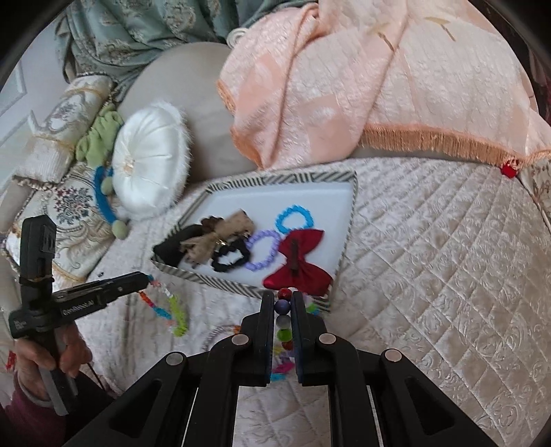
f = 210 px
Of pixel (x=350, y=302) and pixel (x=202, y=277), the camera is closer to pixel (x=350, y=302).
Along the camera's viewing axis, pixel (x=205, y=394) is 4.6 centimeters out.
The distance from pixel (x=202, y=277) to pixel (x=205, y=394) is 24.3 centimeters.
The distance from the camera to pixel (x=399, y=90) is 26.8 centimeters.
